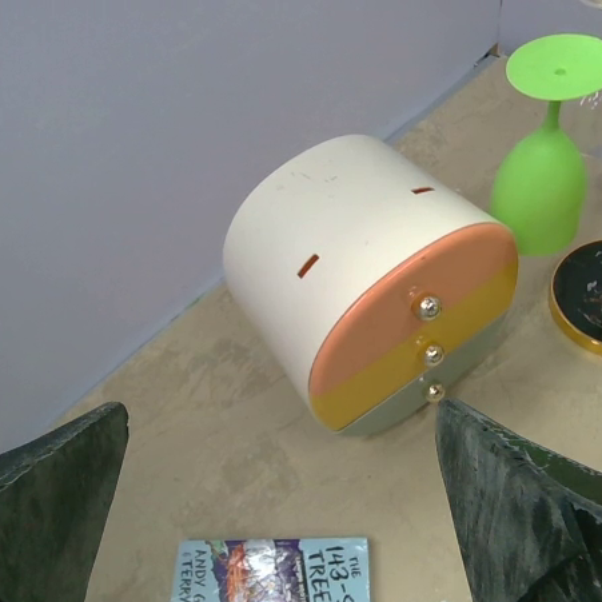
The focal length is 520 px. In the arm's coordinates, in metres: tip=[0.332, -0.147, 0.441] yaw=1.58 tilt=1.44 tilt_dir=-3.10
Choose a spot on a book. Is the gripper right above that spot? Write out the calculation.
Book: at (267, 587)
Going straight down, the gripper lands at: (401, 601)
Gap right in the image ≈ -0.126 m
Gap up in the image ≈ 0.012 m
Image right, in the arm's axes = (cos(yaw), sin(yaw)) = (cos(1.58), sin(1.58)) = (-0.009, 1.000)
Image up, in the arm's axes = (-sin(yaw), cos(yaw)) = (-1.000, -0.009)
Move = gap right · image right + gap up · image up = -0.126 · (-0.009, 1.000) + 0.012 · (-1.000, -0.009) = (-0.011, -0.126) m
New position = tip + move = (0.332, -0.147) + (-0.011, -0.126) = (0.321, -0.273) m
Length of the move = √((-0.011)² + (-0.126)²) = 0.126 m
Lined up (within 0.02 m)? 0.126 ≥ 0.02, so no
